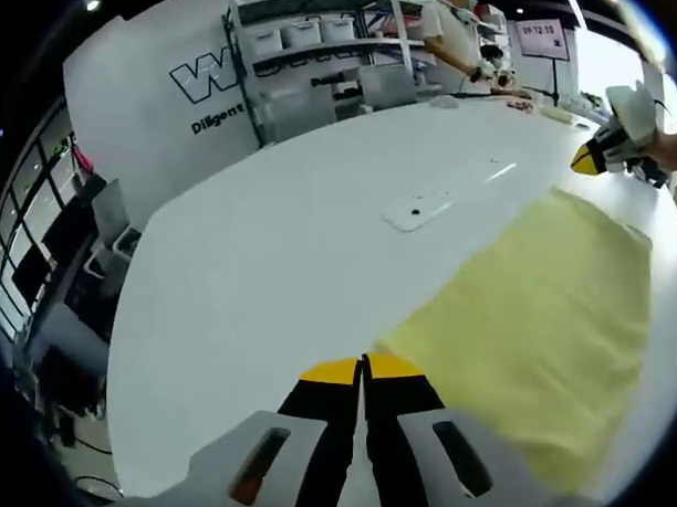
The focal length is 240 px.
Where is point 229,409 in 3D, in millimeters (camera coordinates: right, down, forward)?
(-88, 123, 141)

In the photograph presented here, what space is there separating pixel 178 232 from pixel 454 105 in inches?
38.66

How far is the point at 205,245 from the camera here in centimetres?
32.4

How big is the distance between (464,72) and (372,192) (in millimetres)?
1176

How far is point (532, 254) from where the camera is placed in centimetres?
17.3

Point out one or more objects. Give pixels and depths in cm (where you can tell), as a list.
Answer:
- white table (289, 262): 25.0 cm
- small flat white plate (416, 213): 26.4 cm
- person (455, 35)
- pale yellow garment (532, 328): 12.5 cm

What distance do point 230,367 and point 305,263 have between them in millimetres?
128

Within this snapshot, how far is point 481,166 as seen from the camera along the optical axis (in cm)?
31.9

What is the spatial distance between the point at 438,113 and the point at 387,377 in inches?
32.74

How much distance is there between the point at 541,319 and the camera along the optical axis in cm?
12.7

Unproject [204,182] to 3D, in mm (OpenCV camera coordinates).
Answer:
(-406, -209, 600)

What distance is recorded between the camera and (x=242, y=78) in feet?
5.322

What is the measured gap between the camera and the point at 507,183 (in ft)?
0.884

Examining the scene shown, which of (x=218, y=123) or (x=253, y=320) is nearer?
(x=253, y=320)

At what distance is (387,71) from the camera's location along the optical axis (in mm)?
1601

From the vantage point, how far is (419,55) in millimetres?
2082

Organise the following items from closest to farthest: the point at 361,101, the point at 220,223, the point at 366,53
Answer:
the point at 220,223 → the point at 361,101 → the point at 366,53

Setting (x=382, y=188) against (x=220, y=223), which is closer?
(x=382, y=188)
